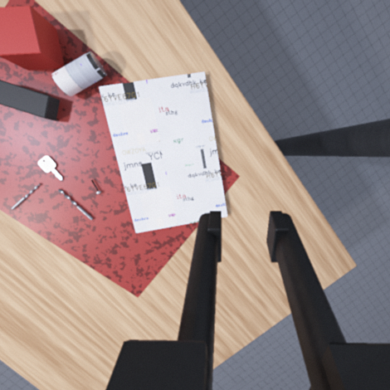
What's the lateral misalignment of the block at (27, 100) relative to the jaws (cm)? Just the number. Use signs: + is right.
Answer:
-28.7
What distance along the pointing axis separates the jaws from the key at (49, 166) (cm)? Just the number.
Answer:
22.8
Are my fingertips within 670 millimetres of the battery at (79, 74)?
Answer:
yes
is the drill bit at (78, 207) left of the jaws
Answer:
yes
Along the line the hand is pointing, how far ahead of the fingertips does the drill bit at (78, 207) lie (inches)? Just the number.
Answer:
8.2
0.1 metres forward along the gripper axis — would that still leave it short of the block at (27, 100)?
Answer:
yes
